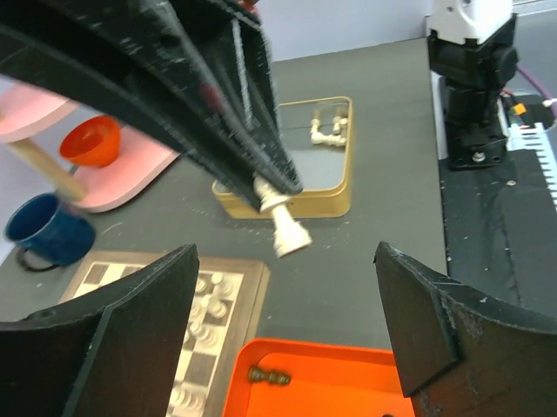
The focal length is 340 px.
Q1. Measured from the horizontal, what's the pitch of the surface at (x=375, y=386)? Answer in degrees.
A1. 4°

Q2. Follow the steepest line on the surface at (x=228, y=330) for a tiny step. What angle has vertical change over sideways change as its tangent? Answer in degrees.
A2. 2°

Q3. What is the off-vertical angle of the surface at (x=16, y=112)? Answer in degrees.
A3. 88°

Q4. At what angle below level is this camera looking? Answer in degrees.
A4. 49°

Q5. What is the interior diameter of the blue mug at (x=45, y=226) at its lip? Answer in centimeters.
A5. 8cm

